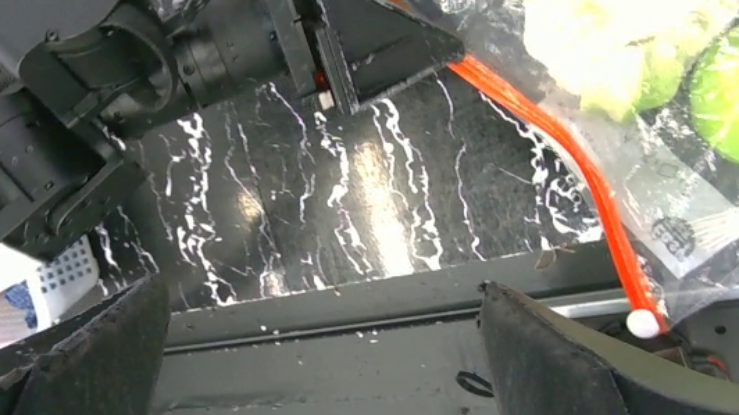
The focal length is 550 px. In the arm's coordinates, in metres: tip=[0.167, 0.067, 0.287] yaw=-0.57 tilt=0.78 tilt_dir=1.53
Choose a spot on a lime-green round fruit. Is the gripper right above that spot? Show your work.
Lime-green round fruit: at (728, 77)
Where the gripper would land: (494, 170)
Offset right in the picture ≈ 0.123 m
Offset up in the picture ≈ 0.061 m
Picture right, in the arm's axes = (cos(yaw), sin(yaw)) = (cos(-0.57), sin(-0.57)) = (0.842, -0.540)
Picture up, in the arm's axes = (-sin(yaw), cos(yaw)) = (0.540, 0.842)
Move = offset right × picture right + offset up × picture up = 0.123 × (0.842, -0.540) + 0.061 × (0.540, 0.842) = (0.137, -0.015) m
Goal = tip + move = (0.167, 0.067) + (0.137, -0.015) = (0.304, 0.052) m
Length of the move = √(0.137² + (-0.015)²) = 0.138 m
Lined up (within 0.02 m)? 0.138 ≥ 0.02, so no
